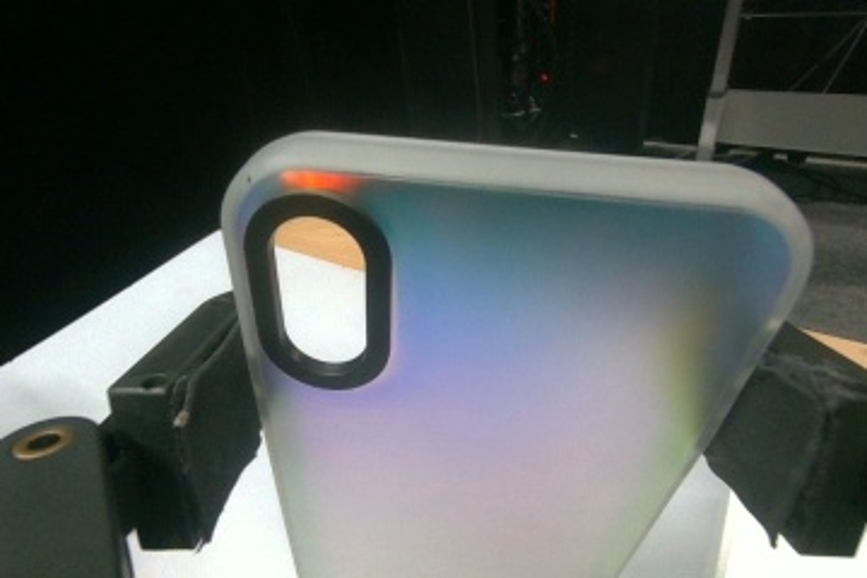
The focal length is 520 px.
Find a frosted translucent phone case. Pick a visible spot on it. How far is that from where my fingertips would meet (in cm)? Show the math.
Where the fingertips would meet: at (459, 327), depth ≈ 11.2 cm
Frosted translucent phone case: at (535, 374), depth ≈ 7.1 cm
Ahead = object depth - fingertip depth = 7.1 - 11.2 = -4.1 cm
Right of the fingertips ≈ 0.7 cm
Down from the fingertips ≈ 0.4 cm
Straight-line distance = √(ahead² + right² + down²) = √((-4.1)² + 0.7² + 0.4²) = 4.2 cm
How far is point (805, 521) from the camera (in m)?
0.070
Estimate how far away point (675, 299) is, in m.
0.063
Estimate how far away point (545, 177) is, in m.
0.057
